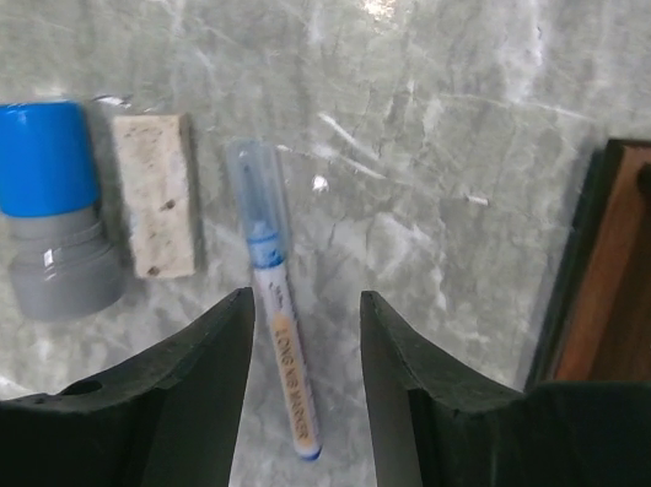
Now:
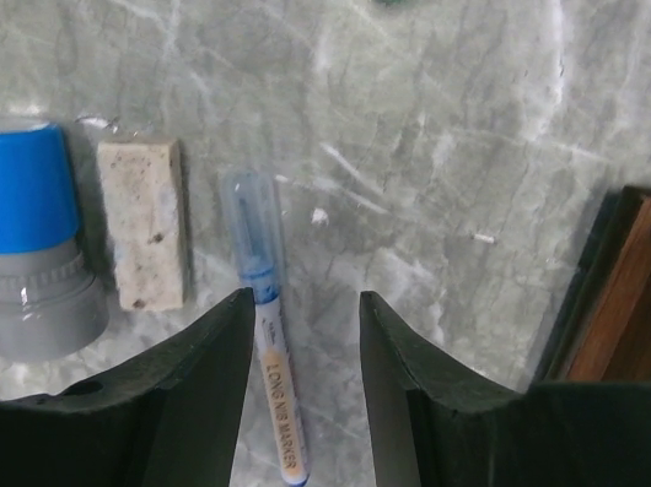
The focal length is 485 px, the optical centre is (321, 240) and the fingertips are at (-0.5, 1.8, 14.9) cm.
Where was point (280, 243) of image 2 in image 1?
[284, 211]
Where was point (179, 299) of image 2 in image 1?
[191, 266]
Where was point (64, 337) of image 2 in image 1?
[84, 298]
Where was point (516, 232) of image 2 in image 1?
[508, 193]
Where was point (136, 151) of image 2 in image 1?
[148, 121]
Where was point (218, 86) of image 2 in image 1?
[221, 62]
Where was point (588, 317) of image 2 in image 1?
[584, 276]
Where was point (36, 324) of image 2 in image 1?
[58, 283]
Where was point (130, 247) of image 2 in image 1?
[145, 214]
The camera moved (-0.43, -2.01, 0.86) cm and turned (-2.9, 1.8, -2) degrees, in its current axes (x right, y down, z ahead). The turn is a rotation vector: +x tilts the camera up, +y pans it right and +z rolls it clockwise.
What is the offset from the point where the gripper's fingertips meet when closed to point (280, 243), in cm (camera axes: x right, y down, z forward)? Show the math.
Match in image 1: (284, 211)
Lens distortion: small
Without the rotation = (284, 211) rotated by (2.9, -1.8, 2) degrees = (270, 185)
Shift in y = 185 − 243 = -58 px
Pixels from centre = 185 − 240 = -55 px
Depth = (focal length × move down − pixels from centre × move ahead) ÷ shift = (485 × (-2.01) − (-55) × 0.86) ÷ (-58) = (-974.85 − (-47.3)) ÷ (-58) = -927.55 ÷ (-58) = 16.0 cm
Right of the camera = (x − centre x) × depth ÷ focal length = (280 − 321) × 16.0 ÷ 485 = -1.4 cm
Down from the camera = (y − centre y) × depth ÷ focal length = (243 − 240) × 16.0 ÷ 485 = 0.1 cm
Offset = (right, down, depth) − fingertips = (-1.4, 0.1, 16.0) − (-0.5, 1.8, 14.9) = (-0.9, -1.7, 1.1) cm
Is that point where the fingertips would close? no
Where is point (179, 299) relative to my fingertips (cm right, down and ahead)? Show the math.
Match in image 1: (191, 266)
Lens distortion: small
Without the rotation = (191, 266) rotated by (2.9, -1.8, 2) degrees = (174, 237)
Shift in y = 237 − 299 = -62 px
Pixels from centre = 237 − 240 = -3 px
Depth = (focal length × move down − pixels from centre × move ahead) ÷ shift = (485 × (-2.01) − (-3) × 0.86) ÷ (-62) = (-974.85 − (-2.58)) ÷ (-62) = -972.27 ÷ (-62) = 15.7 cm
Right of the camera = (x − centre x) × depth ÷ focal length = (179 − 321) × 15.7 ÷ 485 = -4.6 cm
Down from the camera = (y − centre y) × depth ÷ focal length = (299 − 240) × 15.7 ÷ 485 = 1.9 cm
Offset = (right, down, depth) − fingertips = (-4.6, 1.9, 15.7) − (-0.5, 1.8, 14.9) = (-4.1, 0.1, 0.8) cm
Is that point where the fingertips would close? maybe
